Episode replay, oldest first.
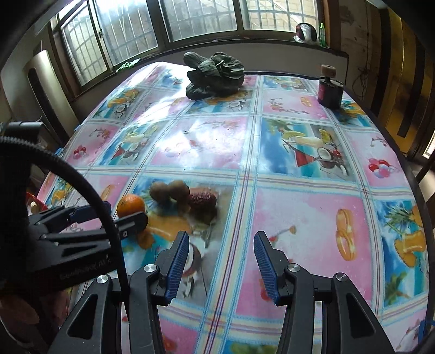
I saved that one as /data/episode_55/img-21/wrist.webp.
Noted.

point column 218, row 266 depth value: 13.2 centimeters.
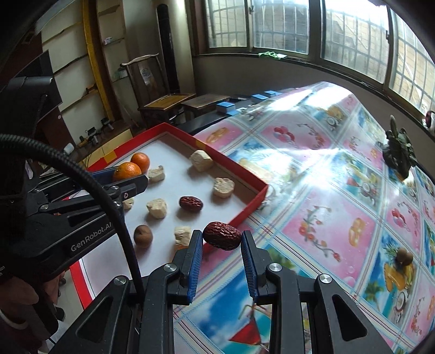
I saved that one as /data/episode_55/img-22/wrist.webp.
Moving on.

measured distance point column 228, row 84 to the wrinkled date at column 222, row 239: 177.1 centimeters.
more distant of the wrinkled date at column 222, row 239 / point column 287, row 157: Point column 287, row 157.
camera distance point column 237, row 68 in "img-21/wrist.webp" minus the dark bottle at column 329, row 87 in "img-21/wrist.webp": 9.8 centimeters.
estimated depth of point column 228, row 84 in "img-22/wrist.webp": 146.1 centimeters.
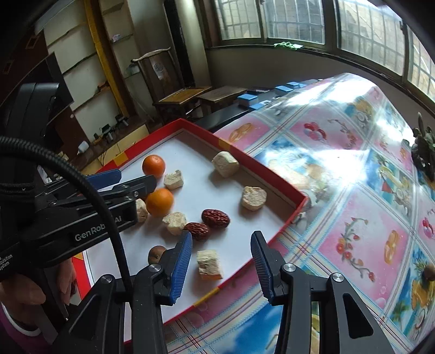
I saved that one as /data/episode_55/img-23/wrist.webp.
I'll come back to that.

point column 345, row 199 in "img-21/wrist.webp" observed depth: 14.4 centimeters.
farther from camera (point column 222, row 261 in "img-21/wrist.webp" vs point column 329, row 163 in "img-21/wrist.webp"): Point column 329, row 163 in "img-21/wrist.webp".
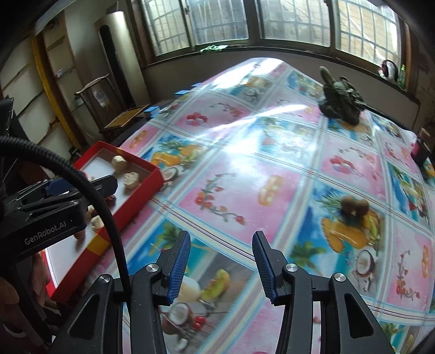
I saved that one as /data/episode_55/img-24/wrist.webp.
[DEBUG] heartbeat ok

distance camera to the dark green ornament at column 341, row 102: 27.7 centimeters.
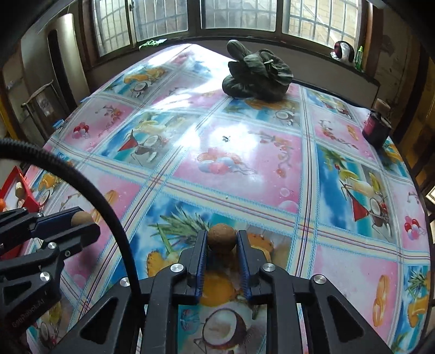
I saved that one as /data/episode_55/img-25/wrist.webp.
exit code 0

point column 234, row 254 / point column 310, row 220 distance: 7.6 centimeters.
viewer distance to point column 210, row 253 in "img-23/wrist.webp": 13.6 centimeters.
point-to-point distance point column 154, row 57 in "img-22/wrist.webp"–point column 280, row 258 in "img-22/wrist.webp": 185.4 centimeters.
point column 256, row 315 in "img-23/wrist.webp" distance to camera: 12.2 centimeters.
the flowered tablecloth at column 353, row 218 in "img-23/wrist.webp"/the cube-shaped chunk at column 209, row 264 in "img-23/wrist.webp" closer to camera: The cube-shaped chunk.
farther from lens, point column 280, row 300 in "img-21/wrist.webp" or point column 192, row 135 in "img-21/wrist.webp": Point column 192, row 135 in "img-21/wrist.webp".
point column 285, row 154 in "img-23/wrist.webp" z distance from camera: 24.2 centimeters.
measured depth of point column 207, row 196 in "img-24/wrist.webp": 21.7 centimeters.
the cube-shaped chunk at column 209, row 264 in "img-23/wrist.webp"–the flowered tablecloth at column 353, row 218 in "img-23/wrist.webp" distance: 18.2 centimeters.
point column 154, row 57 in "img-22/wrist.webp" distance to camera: 114.7 centimeters.
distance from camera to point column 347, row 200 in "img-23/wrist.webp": 17.6 centimeters.
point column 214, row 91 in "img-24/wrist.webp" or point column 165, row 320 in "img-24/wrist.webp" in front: Point column 165, row 320 in "img-24/wrist.webp".
